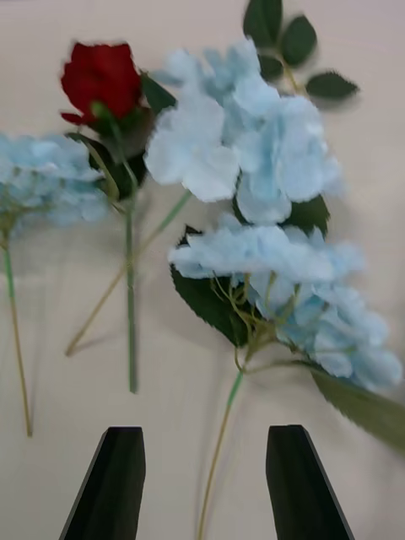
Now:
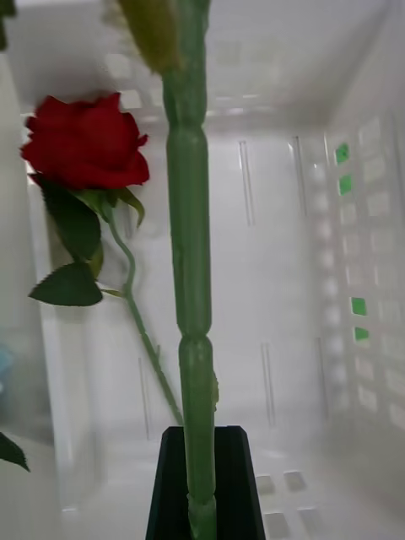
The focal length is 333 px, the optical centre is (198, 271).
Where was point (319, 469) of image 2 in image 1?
out of view
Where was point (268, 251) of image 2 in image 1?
out of view
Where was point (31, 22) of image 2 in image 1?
out of view
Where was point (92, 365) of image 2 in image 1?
out of view
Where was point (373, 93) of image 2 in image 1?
out of view
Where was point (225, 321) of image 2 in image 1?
out of view
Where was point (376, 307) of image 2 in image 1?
out of view
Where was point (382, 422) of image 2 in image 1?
out of view
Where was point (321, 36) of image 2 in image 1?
out of view
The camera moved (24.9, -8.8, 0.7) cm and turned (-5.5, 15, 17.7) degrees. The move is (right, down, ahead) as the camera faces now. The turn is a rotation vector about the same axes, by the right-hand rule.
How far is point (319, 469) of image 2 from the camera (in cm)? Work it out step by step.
In image 1: out of view, so can't triangulate
Estimated depth ≈ 27.6 cm
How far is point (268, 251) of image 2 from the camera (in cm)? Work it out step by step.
In image 1: out of view, so can't triangulate
Estimated depth ≈ 28.9 cm
